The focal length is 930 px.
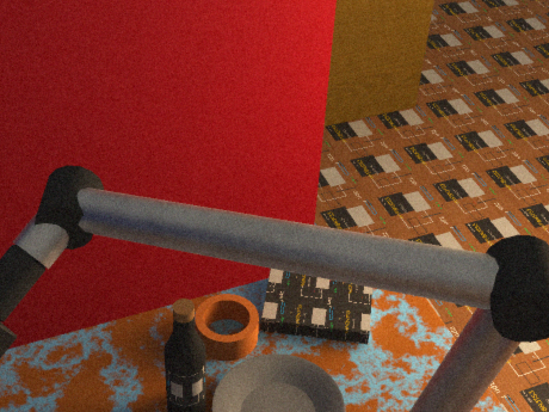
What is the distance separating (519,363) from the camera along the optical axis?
2.341 metres

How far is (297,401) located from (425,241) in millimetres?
1275

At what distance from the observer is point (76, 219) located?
1040mm

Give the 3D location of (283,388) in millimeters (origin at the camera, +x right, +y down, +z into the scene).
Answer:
(14, 290, 1481)

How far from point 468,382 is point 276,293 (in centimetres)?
73.0

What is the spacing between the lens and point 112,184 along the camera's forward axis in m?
1.812

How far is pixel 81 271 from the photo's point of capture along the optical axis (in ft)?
6.328

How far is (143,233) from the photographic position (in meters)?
1.003

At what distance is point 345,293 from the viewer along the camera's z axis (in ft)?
5.270

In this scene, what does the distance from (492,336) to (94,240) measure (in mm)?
1179

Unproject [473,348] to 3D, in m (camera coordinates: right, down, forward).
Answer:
(0.187, 0.133, 0.871)

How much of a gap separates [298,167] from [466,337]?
1.128 metres

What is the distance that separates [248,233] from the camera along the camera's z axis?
94.3 centimetres

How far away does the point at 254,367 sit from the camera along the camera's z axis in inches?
58.85

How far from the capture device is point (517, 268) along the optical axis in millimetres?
816

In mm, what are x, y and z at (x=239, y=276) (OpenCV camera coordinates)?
(-80, 161, 2132)
